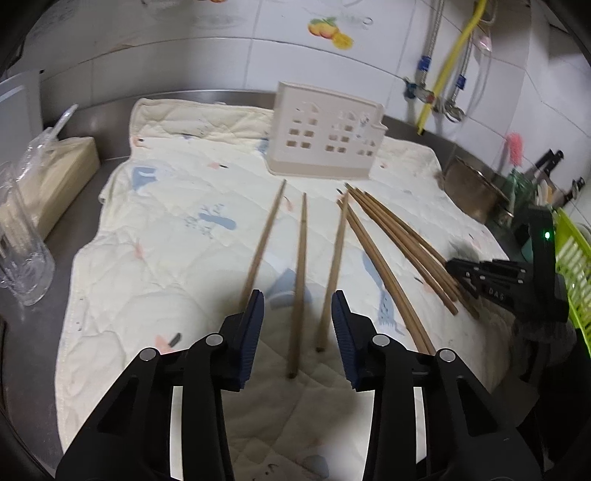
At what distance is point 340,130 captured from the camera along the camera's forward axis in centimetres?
31.4

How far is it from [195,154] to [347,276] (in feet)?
1.003

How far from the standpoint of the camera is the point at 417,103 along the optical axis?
453mm

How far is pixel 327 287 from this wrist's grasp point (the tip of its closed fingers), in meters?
0.080

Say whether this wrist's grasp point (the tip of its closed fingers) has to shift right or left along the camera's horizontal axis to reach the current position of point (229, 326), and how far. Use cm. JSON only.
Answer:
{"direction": "left", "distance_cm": 2.8}

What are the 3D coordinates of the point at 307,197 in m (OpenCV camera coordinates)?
(0.013, -0.057, 0.311)

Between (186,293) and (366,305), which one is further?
(366,305)

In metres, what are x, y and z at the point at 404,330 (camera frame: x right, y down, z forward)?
(0.098, 0.084, 0.181)

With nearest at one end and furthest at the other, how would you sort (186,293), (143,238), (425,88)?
1. (186,293)
2. (143,238)
3. (425,88)

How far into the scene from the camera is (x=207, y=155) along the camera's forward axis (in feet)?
1.131

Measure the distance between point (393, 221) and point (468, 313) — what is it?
0.164 metres

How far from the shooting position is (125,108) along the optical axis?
0.273 meters

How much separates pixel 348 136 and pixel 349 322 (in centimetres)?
31.3

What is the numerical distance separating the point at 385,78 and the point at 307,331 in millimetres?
530

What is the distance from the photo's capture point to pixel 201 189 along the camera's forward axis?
277 millimetres

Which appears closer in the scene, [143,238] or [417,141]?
[143,238]

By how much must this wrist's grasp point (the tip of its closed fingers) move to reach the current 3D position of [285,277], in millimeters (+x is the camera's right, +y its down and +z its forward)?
(-11, 0, 75)

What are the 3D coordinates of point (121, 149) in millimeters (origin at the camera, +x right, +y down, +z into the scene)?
(-346, -175, 322)

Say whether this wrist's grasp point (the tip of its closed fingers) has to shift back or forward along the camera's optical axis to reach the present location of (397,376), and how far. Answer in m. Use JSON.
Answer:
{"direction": "back", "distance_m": 0.075}

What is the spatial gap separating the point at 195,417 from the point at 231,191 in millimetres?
276

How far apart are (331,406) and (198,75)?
499 mm

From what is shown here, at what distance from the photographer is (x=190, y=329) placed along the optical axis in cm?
14.7

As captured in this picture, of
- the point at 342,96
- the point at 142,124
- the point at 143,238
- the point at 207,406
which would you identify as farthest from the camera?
the point at 142,124

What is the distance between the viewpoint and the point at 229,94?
0.334m

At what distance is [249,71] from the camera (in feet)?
1.098

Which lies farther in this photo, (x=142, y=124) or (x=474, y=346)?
(x=142, y=124)

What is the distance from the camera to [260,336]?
157mm
